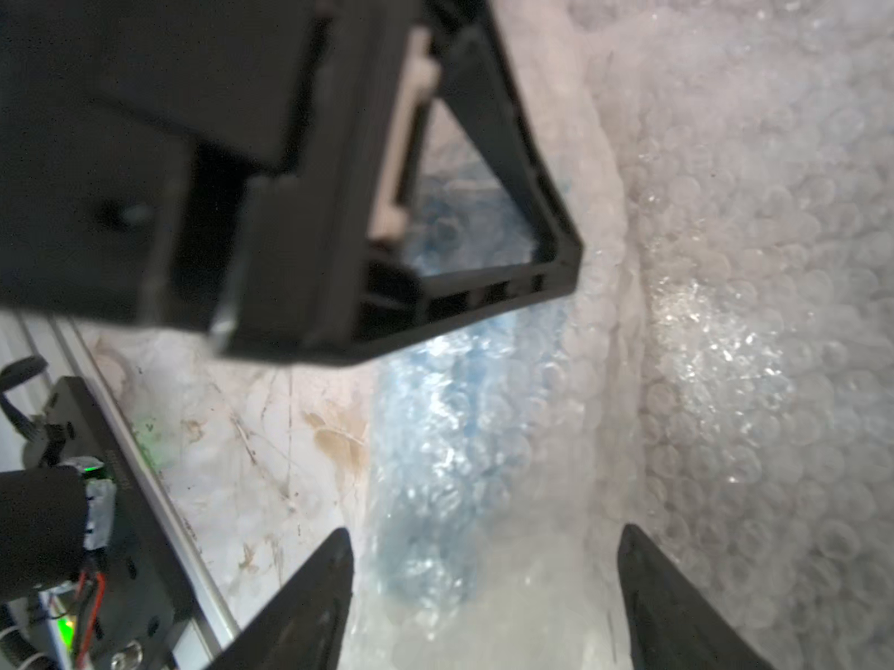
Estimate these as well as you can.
Quick one: in the hand's frame, is the wrap at (770, 347) up or down from the tool line, and how far in cm?
Answer:
up by 3.2
how much do we shift the wrist sideways to center the fingers on the wrap at (770, 347)
[cm]
Answer:
right by 8.8
how far ahead along the gripper direction is the wrap at (770, 347)
[cm] Just the number.
Answer:
4.2
